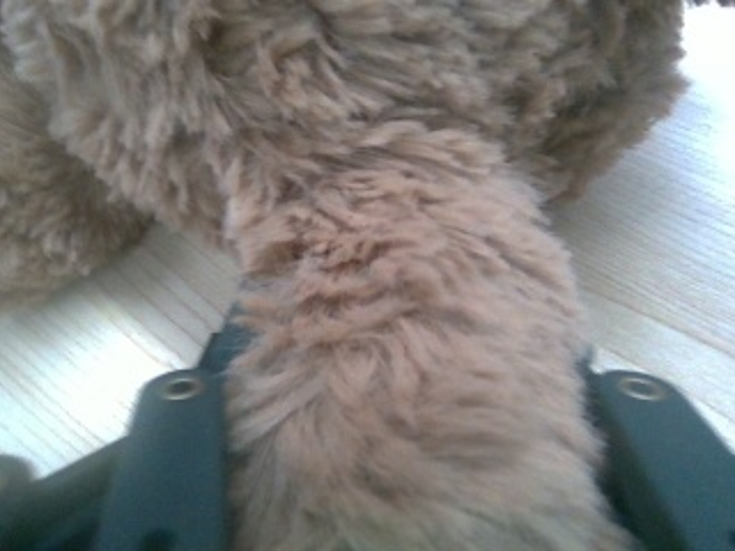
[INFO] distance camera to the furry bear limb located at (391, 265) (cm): 7.5
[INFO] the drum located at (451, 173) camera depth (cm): Drum not visible.
